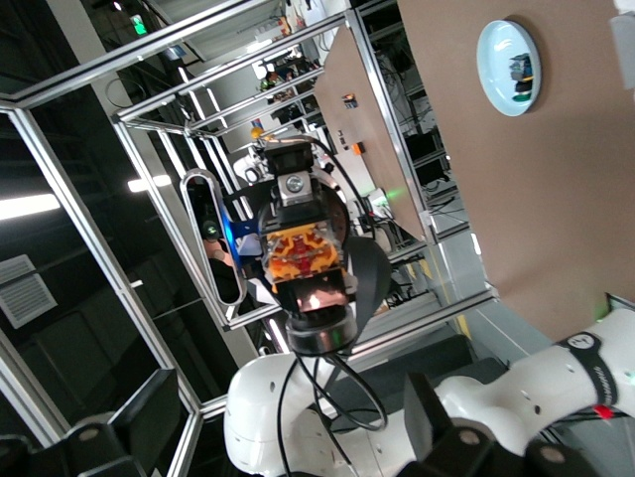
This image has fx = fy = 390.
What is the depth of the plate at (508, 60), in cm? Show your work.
Physical size: about 17.8 cm
Edge pixels: (508, 21), (508, 115)
Apparent size = 115 - 21 = 94 px
Depth = focal length * physical size / apparent size = 390 * 17.8 / 94 = 73.9 cm
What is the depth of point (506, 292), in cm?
123.6
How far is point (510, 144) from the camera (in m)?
0.867
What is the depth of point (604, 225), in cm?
67.8
